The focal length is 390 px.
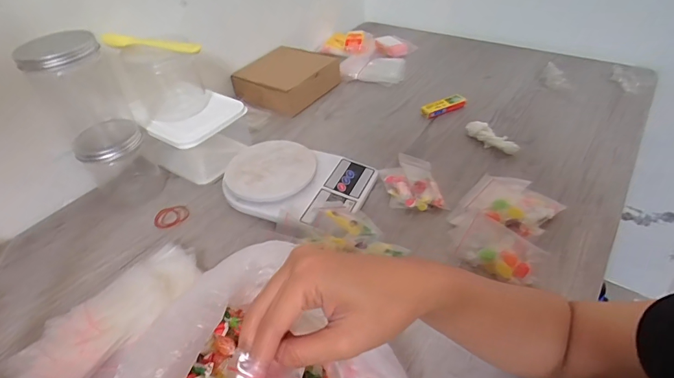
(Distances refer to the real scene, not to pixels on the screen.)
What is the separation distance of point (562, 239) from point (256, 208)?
0.387 m

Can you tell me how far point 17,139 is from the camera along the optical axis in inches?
21.50

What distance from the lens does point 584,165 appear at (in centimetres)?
57.3

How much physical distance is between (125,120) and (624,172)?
72.4 cm

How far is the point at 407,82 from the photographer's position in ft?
2.568

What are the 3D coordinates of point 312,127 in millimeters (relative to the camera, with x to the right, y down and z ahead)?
(-44, -111, 707)

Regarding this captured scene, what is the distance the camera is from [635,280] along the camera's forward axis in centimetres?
107.4

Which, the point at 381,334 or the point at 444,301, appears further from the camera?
the point at 444,301

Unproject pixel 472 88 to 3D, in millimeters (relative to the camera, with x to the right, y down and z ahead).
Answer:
(257, -189, 735)

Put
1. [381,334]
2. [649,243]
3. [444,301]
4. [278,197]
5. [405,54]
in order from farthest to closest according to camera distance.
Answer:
[649,243] → [405,54] → [278,197] → [444,301] → [381,334]

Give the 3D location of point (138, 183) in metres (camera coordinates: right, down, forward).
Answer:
(-0.320, -0.009, 0.626)

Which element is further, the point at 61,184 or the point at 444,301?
the point at 61,184

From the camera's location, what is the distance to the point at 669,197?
0.911 metres

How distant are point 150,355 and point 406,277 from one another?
171mm

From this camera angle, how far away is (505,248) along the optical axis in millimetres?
439

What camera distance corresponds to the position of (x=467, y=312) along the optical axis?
243 mm

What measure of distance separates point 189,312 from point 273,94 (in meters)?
0.553

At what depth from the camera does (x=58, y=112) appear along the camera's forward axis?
56.0 cm

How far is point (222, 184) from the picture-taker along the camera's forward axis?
0.573 m

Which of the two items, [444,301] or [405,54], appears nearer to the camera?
[444,301]

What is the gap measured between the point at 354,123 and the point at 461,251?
1.153 feet

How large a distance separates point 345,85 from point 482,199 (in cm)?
43.0

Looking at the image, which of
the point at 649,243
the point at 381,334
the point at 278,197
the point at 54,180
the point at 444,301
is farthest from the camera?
the point at 649,243
